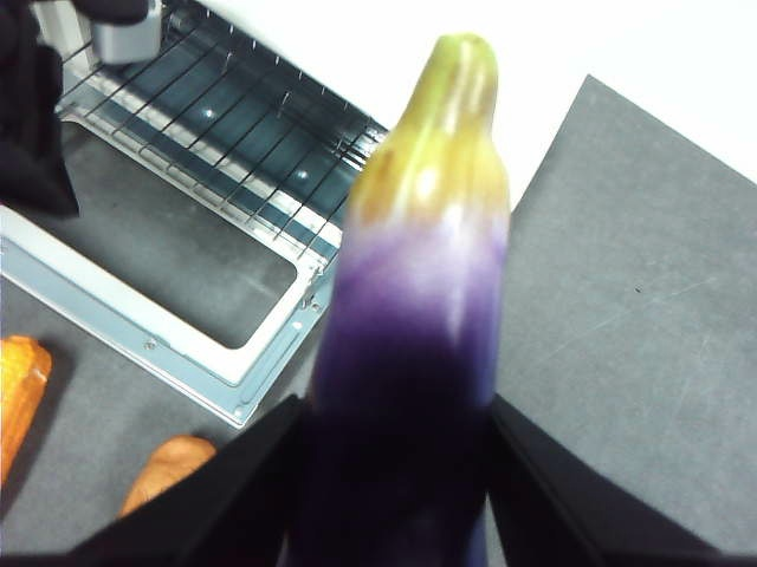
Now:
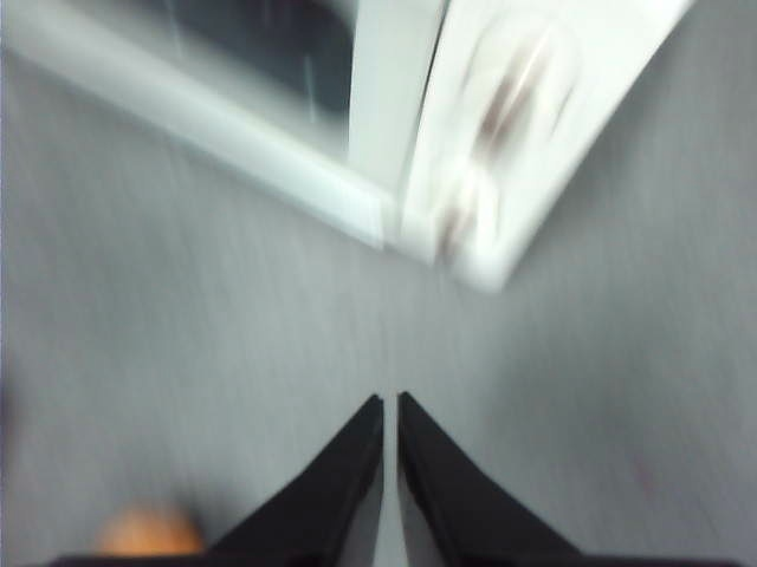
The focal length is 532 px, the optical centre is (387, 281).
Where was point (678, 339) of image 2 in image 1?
[523, 367]
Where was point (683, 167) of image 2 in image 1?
[540, 254]
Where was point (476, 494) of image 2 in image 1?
on the gripper
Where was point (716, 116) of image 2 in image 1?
[566, 222]
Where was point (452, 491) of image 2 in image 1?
on the gripper
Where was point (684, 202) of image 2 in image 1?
[538, 278]
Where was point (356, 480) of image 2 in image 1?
on the gripper
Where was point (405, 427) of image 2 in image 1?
on the gripper
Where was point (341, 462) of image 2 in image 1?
on the gripper
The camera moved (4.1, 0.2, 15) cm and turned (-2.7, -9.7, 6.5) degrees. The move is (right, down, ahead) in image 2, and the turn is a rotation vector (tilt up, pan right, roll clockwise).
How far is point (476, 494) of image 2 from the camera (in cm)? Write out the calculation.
In image 1: it moves with the camera, so can't triangulate
Depth ≈ 7.8 cm
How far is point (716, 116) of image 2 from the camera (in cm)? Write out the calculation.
In image 1: (566, 222)
Lens distortion: small
With the camera's turn undone = (566, 222) rotated by (2.7, 9.7, -6.5) degrees = (665, 164)
Parallax in x = 665 - 716 = -51 px
Pixels from centre = 665 - 387 = 278 px
Depth = (focal length * move right - pixels from centre * move ahead) / parallax = (532 * 4.1 - 278 * 15) / (-51) = (2181.2 - 4170) / (-51) = -1988.8 / (-51) = 39.0 cm
